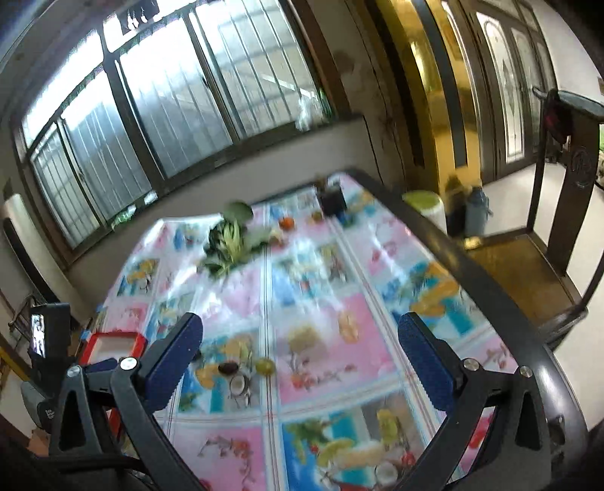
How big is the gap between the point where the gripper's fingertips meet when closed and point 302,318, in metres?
0.182

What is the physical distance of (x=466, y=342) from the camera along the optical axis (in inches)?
7.06

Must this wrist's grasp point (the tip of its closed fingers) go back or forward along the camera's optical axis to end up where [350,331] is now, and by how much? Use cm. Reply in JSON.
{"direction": "forward", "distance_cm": 13.1}

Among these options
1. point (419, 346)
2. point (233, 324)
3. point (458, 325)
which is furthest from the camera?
point (233, 324)

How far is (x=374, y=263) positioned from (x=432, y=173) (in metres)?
1.176

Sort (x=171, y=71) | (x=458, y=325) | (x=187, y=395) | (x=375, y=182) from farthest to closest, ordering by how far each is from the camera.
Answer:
(x=171, y=71)
(x=375, y=182)
(x=187, y=395)
(x=458, y=325)

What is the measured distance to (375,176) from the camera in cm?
144.0

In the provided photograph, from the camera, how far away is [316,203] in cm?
58.3

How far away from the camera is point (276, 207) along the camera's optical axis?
648mm

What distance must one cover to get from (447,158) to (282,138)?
3.203ft

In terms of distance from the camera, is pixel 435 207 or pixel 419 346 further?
pixel 435 207

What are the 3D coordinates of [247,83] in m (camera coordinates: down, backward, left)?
(-1.079, -1.211, 0.335)

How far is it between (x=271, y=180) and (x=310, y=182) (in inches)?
26.79

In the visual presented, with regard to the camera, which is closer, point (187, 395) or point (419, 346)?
point (419, 346)

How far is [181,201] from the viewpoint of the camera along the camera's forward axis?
1.310 metres

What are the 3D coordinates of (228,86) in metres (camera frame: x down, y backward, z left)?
(-1.062, -1.194, 0.463)

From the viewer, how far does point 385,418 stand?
6.33 inches

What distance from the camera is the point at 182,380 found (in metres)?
0.268

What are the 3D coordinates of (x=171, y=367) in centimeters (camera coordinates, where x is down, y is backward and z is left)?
(4.6, -7.2, 5.0)

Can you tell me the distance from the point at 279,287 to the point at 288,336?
102mm

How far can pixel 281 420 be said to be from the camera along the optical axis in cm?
19.4

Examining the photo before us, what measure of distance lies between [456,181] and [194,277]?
4.814 ft

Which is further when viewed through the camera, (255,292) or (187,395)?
(255,292)

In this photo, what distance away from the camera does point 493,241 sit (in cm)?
57.9

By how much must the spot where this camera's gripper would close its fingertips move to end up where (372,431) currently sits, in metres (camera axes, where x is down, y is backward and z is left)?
(0.129, -0.026, -0.065)

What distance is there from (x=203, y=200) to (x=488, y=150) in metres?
2.432

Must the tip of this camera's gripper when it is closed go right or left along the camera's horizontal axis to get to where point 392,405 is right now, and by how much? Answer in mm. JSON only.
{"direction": "right", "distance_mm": 86}
